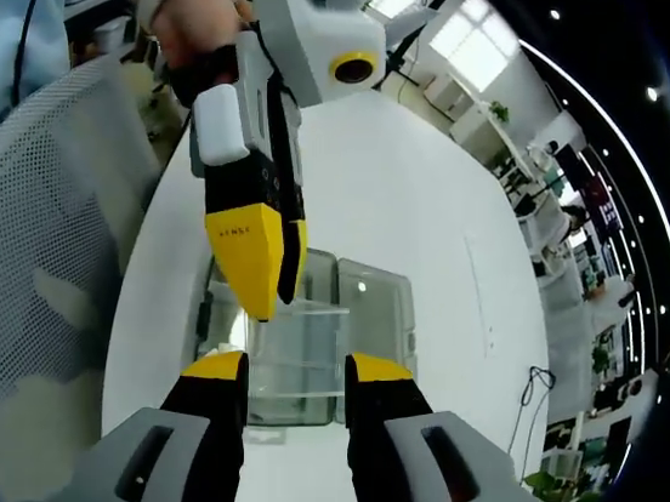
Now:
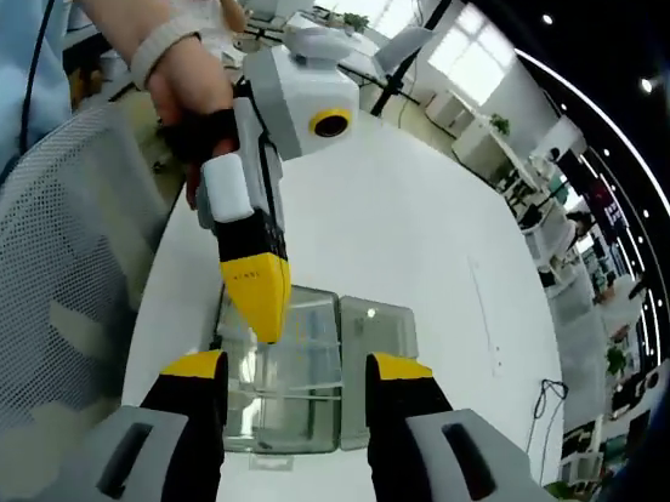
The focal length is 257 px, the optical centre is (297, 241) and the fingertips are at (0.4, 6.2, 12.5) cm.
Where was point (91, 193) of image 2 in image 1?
[84, 149]
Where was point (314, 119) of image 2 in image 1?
[335, 62]
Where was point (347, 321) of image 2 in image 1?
[344, 285]
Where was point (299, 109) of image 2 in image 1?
[316, 51]
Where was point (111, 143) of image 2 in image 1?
[107, 97]
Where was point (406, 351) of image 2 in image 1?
[402, 319]
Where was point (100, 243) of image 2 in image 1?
[90, 202]
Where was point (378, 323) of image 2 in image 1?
[374, 289]
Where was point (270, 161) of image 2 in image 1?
[286, 108]
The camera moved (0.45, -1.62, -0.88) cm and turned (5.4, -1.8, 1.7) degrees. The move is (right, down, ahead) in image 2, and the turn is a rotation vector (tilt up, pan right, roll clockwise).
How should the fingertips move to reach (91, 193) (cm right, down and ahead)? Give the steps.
Match in image 1: (84, 149)
Lens distortion: too large to triangulate
Depth by eye ≈ 18.0 cm
Right of the camera ≈ -19.1 cm
Down from the camera ≈ -4.5 cm
Offset = (right, down, depth) − fingertips = (-19.1, -4.5, 18.0) − (0.4, 6.2, 12.5) = (-19.5, -10.7, 5.5) cm
Is that point where the fingertips would close? no
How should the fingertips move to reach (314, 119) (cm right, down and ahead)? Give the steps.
Match in image 1: (335, 62)
Lens distortion: too large to triangulate
Depth by eye ≈ 14.4 cm
Right of the camera ≈ 1.1 cm
Down from the camera ≈ -7.4 cm
Offset = (right, down, depth) − fingertips = (1.1, -7.4, 14.4) − (0.4, 6.2, 12.5) = (0.7, -13.6, 1.9) cm
Is that point where the fingertips would close? no
